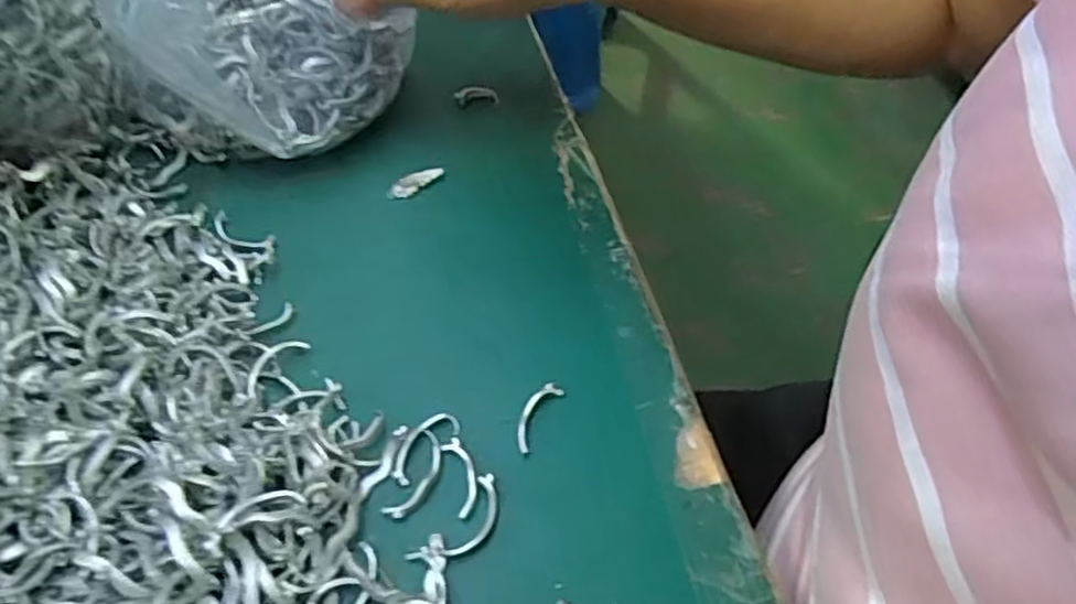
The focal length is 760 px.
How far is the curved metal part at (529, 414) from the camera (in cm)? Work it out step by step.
Edges: (559, 386), (518, 451)
Physical size: about 3.1 cm
Size in pixels = sqrt((559 - 518)^2 + (451 - 386)^2) = 77 px
Depth = focal length * physical size / size in pixels = 760 * 3.1 / 77 = 30.6 cm
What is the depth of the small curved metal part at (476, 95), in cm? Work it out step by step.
Edges: (453, 97), (497, 94)
Physical size: about 2.4 cm
Size in pixels = sqrt((497 - 453)^2 + (97 - 94)^2) = 44 px
Depth = focal length * physical size / size in pixels = 760 * 2.4 / 44 = 41.5 cm
